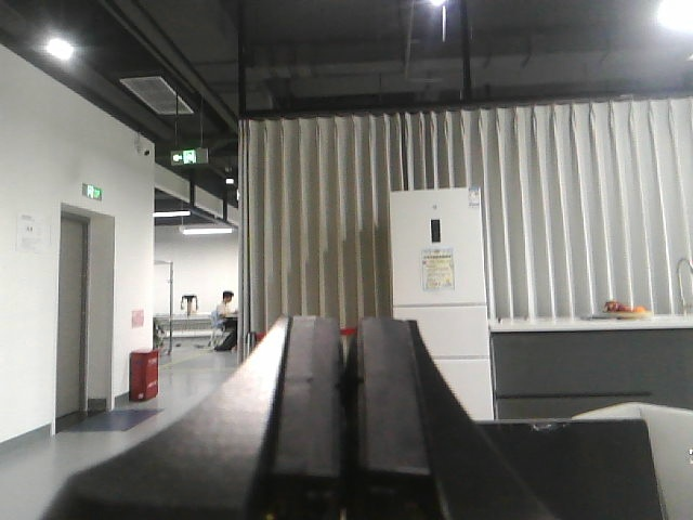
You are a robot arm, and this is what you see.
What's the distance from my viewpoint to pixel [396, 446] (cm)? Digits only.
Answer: 7.6
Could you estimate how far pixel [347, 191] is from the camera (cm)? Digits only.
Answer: 442.5
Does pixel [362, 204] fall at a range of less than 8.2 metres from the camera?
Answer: yep
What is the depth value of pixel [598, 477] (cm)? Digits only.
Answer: 82.0
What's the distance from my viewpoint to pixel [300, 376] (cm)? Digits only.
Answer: 9.1
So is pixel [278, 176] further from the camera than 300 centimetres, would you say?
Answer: yep
